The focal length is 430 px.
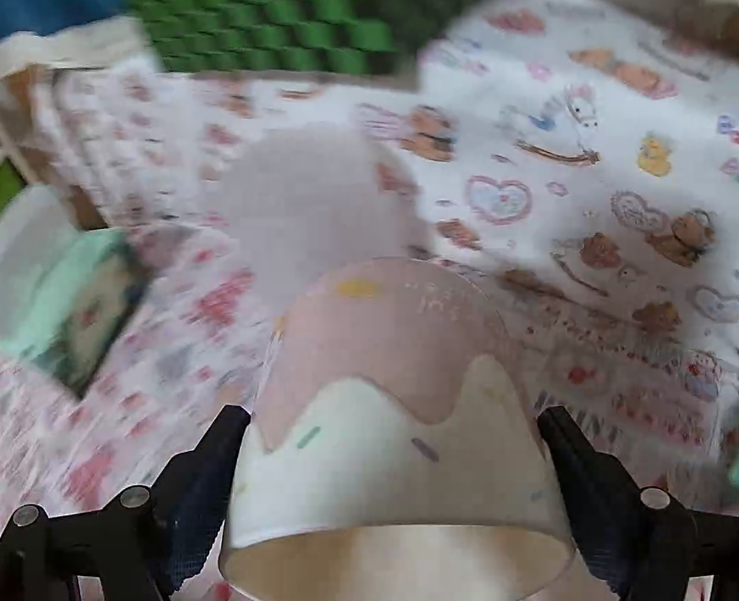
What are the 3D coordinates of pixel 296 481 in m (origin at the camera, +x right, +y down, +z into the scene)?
(-0.013, 0.032, 0.071)

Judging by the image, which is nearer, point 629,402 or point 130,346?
point 629,402

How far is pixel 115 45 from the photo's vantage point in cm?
26.5

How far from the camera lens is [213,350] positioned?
0.260 meters

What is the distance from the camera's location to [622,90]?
0.395 feet

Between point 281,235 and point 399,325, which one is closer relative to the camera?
point 399,325

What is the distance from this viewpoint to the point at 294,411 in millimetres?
81

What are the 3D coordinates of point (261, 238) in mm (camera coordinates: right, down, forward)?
(-55, -31, 209)

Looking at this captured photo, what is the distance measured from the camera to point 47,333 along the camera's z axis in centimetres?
23.0

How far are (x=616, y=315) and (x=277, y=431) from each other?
21.5 centimetres

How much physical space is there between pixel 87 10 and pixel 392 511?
413 mm

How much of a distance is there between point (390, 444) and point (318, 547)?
6.4 cm

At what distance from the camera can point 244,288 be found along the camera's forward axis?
285mm

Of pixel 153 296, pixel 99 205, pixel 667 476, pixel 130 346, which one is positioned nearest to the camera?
pixel 667 476

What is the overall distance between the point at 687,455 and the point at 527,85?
0.200 metres

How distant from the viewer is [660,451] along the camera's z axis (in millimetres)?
174

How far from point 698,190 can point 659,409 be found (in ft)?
0.398

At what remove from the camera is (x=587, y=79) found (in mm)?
126

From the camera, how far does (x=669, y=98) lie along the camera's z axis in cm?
11.2

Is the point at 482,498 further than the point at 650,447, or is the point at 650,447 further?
the point at 650,447

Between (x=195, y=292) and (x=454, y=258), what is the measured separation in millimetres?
184

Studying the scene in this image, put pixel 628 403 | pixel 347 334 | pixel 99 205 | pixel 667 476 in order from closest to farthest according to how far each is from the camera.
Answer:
pixel 347 334
pixel 667 476
pixel 628 403
pixel 99 205

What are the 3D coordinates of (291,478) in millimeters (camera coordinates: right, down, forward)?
(-14, 32, 71)
